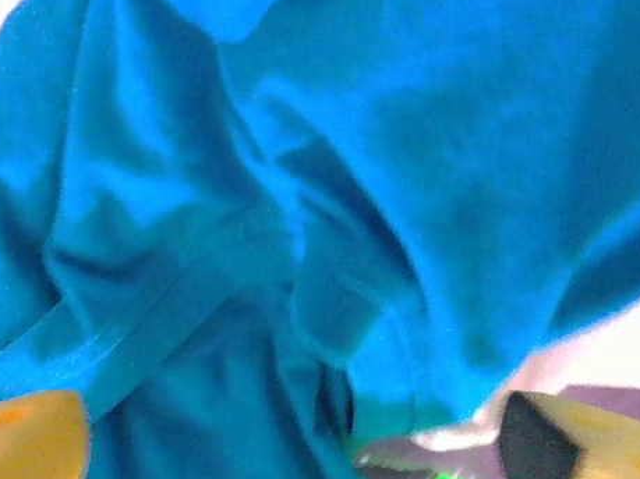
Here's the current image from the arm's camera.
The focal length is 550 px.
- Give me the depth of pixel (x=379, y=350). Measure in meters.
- 0.124m
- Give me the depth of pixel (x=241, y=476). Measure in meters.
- 0.152m
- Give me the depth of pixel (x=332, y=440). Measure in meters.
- 0.151m
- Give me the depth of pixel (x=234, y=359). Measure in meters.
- 0.150m
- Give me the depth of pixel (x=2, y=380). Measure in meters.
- 0.126m
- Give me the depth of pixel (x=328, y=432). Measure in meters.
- 0.150m
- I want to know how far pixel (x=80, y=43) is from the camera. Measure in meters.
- 0.109m
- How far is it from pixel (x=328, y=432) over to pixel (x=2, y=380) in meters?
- 0.083m
